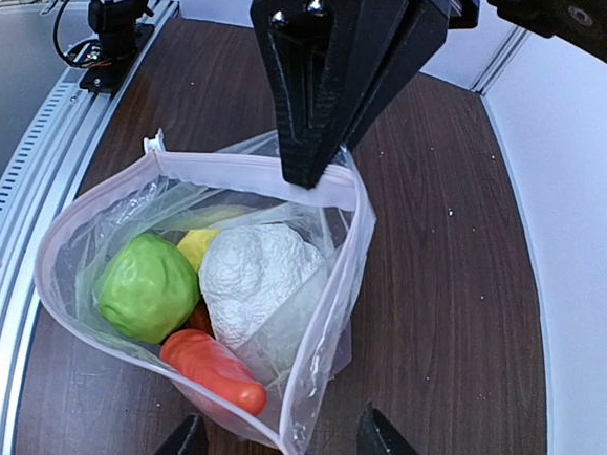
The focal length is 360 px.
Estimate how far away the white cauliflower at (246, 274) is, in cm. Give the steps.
Physical span ≈ 6.1 cm
Edge pixels: (213, 241), (278, 305)
Span in pixels = √((278 - 213)² + (305 - 241)²) = 91 px
Distance from the camera = focal length · physical span / span in pixels = 360 · 6.1 / 91 = 24.1 cm
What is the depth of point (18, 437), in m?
0.27
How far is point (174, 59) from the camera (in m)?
0.54
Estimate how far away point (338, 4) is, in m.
0.09
